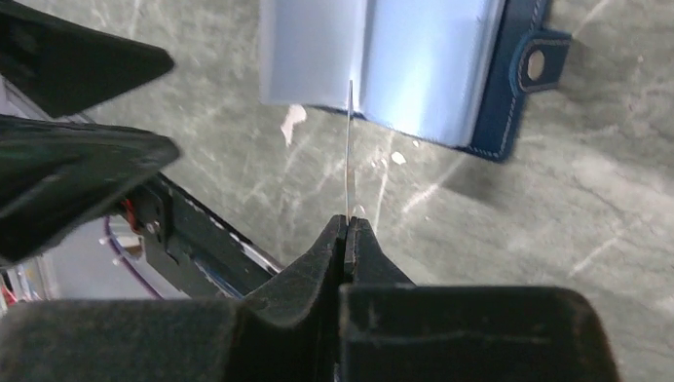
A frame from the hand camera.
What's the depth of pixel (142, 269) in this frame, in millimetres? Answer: Roughly 522 mm
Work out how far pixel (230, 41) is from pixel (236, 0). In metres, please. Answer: Roughly 0.029 m
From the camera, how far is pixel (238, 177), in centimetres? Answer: Roughly 34.5 cm
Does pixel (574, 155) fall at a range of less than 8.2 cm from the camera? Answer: No
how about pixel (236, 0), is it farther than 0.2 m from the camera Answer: Yes
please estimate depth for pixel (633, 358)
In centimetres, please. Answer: Roughly 19.1 cm
